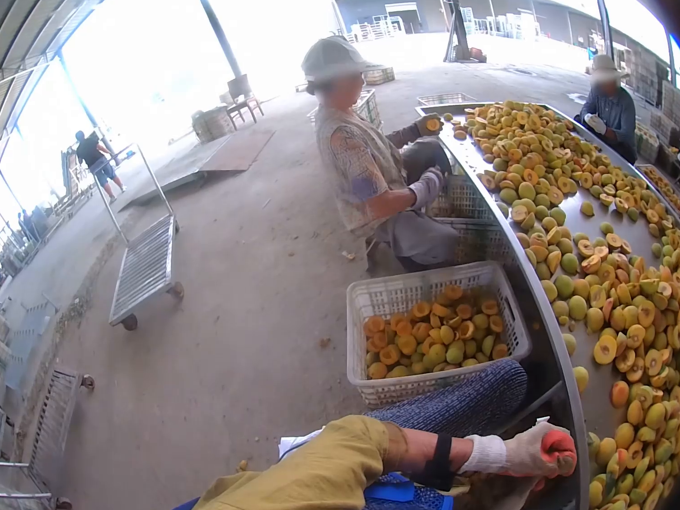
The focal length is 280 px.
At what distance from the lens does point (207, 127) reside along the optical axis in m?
3.652

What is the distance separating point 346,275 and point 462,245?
0.557 meters

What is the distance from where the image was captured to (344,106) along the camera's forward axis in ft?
2.548

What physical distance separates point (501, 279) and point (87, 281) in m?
3.375

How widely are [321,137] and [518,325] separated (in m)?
0.818

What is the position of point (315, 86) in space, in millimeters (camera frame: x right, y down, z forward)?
(-54, -451, 639)

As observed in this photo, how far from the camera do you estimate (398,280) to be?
35.15 inches

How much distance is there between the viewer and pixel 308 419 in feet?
2.793

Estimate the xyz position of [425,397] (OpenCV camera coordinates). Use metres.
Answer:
(0.172, 0.271, 0.469)

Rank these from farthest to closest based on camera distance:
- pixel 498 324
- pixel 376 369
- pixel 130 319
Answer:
1. pixel 130 319
2. pixel 376 369
3. pixel 498 324

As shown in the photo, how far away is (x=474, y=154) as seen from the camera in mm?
1078

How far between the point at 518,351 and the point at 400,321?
16.28 inches

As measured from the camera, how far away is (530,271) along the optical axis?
0.549m

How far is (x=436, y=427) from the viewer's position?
1.311ft

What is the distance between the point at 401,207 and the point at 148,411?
1.423m

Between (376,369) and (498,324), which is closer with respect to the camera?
(498,324)

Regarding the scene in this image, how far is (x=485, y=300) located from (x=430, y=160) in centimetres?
63.9

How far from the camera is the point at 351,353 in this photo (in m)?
0.728

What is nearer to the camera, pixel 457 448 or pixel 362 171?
pixel 457 448

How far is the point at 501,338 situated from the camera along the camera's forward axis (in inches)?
31.57

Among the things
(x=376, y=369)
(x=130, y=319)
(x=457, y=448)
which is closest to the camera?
(x=457, y=448)

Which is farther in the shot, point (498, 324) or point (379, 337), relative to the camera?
point (379, 337)

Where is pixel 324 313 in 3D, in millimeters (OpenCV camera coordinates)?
(-63, 251, 1172)
